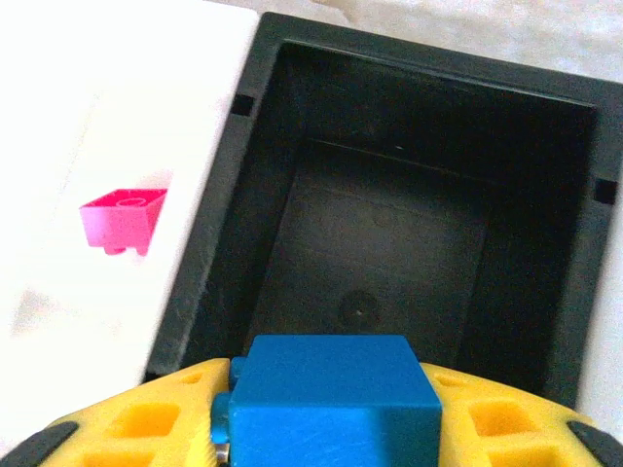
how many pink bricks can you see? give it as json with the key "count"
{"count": 1}
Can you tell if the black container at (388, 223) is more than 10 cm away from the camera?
Yes.
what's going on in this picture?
a gripper with yellow fingers is holding a blue block over a black bin, with a pink brick off to the left on a white surface.
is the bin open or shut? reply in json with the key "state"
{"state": "open"}
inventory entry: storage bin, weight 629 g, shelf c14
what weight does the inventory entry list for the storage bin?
it's listed at 629 g.
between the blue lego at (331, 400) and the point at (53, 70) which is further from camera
The point at (53, 70).
